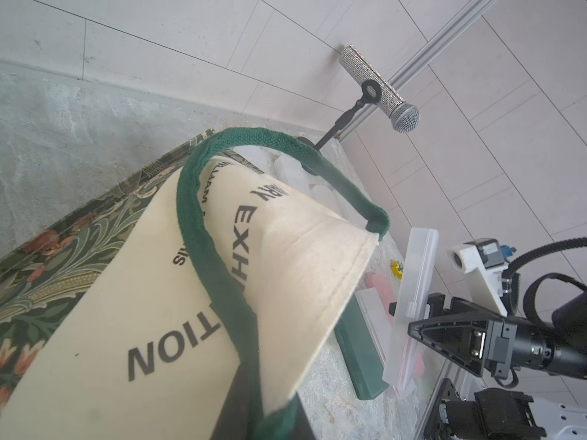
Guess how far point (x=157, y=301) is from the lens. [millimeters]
Roughly 108 mm.
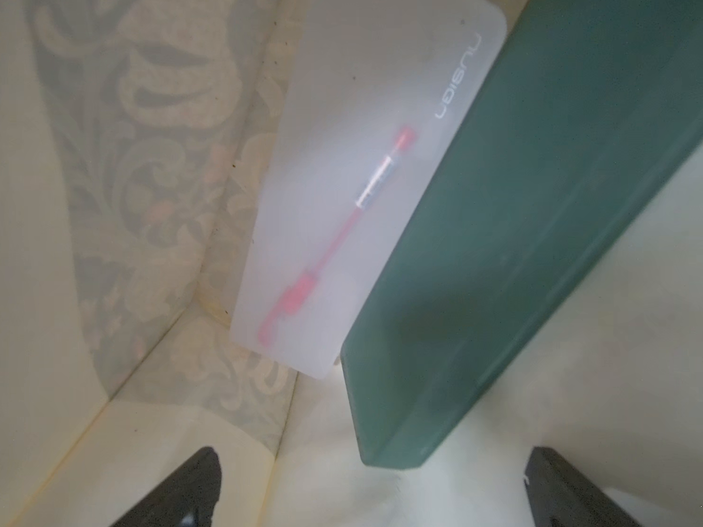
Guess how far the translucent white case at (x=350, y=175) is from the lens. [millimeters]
Roughly 142 mm.
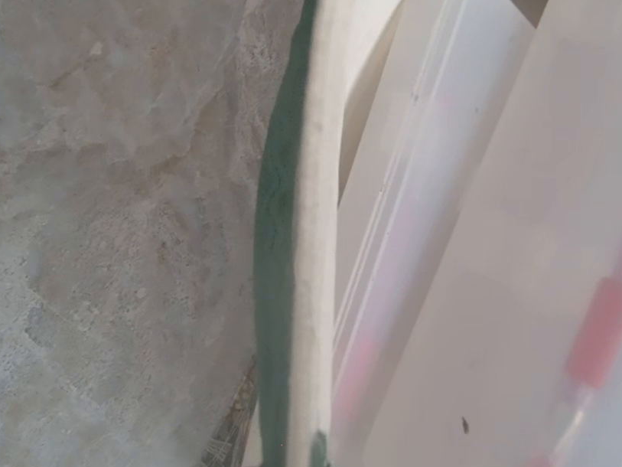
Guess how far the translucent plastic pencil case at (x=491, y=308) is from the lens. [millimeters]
Roughly 164 mm.
